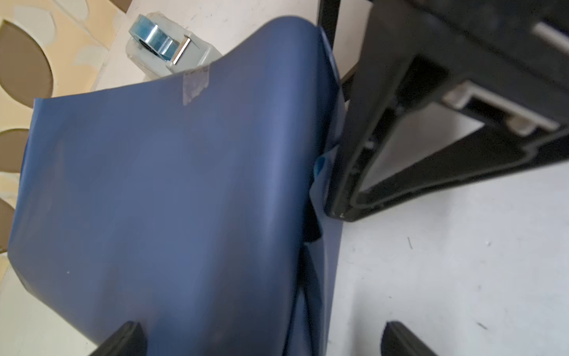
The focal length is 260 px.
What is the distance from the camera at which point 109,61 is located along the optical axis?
0.428 m

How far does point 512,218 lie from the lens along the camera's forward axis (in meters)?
0.121

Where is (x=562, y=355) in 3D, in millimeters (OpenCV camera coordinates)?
(100, 60, 101)

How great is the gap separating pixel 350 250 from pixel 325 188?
0.181 feet

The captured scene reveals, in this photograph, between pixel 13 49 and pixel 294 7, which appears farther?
pixel 13 49

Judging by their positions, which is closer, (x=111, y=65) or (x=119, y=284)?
(x=119, y=284)

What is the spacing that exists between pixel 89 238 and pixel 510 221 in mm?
212

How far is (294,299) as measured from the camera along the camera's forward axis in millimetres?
95

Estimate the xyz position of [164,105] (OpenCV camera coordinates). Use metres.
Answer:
(-0.067, -0.038, 0.142)

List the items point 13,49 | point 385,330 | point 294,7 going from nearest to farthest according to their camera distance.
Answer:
point 385,330 < point 294,7 < point 13,49

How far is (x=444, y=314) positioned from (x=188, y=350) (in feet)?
0.356

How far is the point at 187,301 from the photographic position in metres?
0.102

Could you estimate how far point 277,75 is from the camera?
0.348ft

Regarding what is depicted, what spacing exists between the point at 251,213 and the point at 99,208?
0.353ft

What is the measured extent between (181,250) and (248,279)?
0.036m

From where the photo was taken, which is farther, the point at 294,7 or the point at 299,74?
the point at 294,7

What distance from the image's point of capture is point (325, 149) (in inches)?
4.48

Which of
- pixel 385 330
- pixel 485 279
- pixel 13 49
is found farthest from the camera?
pixel 13 49

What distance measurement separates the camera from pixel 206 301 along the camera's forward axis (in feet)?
0.320

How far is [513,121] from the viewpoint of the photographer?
70 millimetres

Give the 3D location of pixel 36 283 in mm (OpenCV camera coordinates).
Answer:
(-170, 67, 165)

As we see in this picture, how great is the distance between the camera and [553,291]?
0.108m

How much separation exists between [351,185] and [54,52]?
0.548 m
